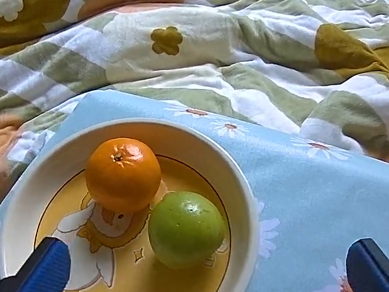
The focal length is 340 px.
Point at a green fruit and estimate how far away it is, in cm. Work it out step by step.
Location: (187, 229)
Edges: (148, 229), (228, 229)
Span in the image = 228 - 148 = 80 px
Actual span ≈ 5.1 cm
Depth = focal length × actual span / span in the image = 340 × 5.1 / 80 = 21.7 cm
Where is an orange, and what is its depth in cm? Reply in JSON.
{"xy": [123, 174], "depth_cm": 23.5}
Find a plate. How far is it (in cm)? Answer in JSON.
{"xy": [243, 257], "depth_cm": 21.1}
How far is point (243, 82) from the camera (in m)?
0.59
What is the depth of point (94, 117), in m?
0.35
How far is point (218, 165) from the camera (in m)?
0.26
